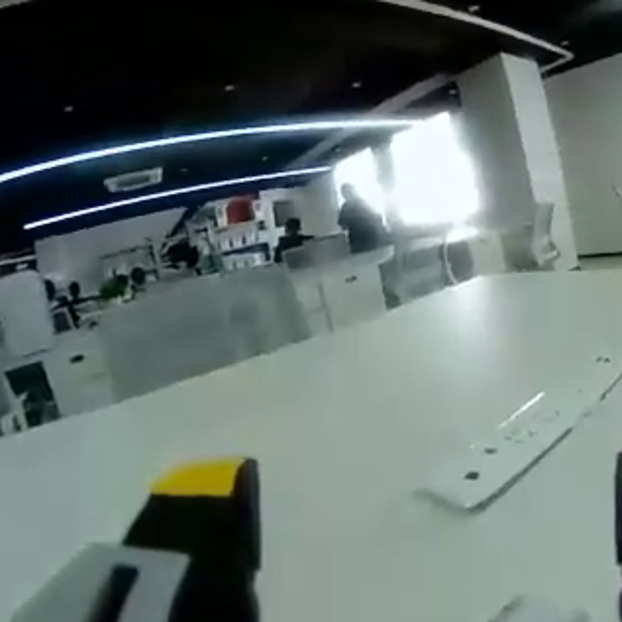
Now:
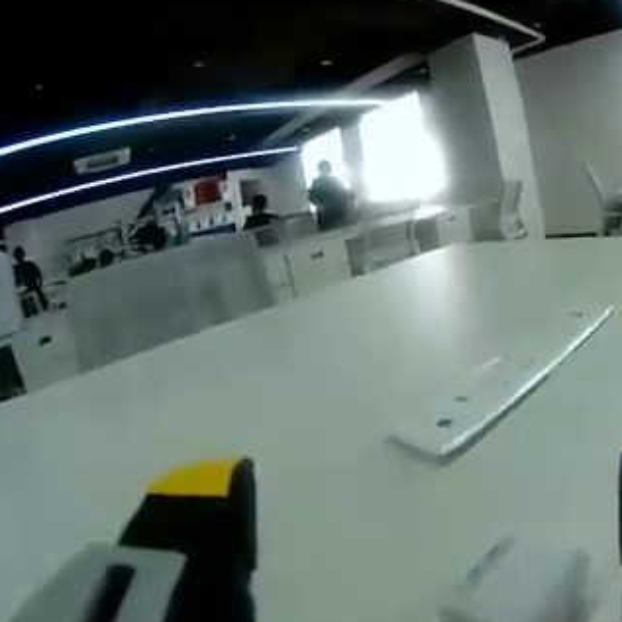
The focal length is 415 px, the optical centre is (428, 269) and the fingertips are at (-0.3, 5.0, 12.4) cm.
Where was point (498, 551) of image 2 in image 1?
[511, 608]
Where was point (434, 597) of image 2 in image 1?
out of view
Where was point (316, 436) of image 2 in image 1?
[349, 484]
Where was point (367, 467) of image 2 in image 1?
[394, 520]
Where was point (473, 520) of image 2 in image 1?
[492, 576]
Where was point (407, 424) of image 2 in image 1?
[435, 477]
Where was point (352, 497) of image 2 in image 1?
[382, 547]
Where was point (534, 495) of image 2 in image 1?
[550, 550]
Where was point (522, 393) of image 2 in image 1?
[548, 445]
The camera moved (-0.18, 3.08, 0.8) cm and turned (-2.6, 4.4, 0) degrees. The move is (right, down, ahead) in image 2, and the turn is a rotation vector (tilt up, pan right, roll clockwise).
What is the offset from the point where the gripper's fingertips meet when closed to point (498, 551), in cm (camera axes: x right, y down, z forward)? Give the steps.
Same point in image 1: (511, 608)
Lens distortion: too large to triangulate
Depth ≈ 12.4 cm
Right of the camera ≈ 2.5 cm
Down from the camera ≈ 10.3 cm
From the fingertips = (right, down, depth) − fingertips = (2.5, 10.3, 12.4) − (-0.3, 5.0, 12.4) = (2.8, 5.3, 0.0) cm
Between the fingers? no
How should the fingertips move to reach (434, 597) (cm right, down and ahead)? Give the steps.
Same point in image 1: out of view, so can't triangulate
Depth ≈ 13.5 cm
Right of the camera ≈ 0.2 cm
Down from the camera ≈ 13.9 cm
From the fingertips = (right, down, depth) − fingertips = (0.2, 13.9, 13.5) − (-0.3, 5.0, 12.4) = (0.5, 8.9, 1.1) cm
Between the fingers? no
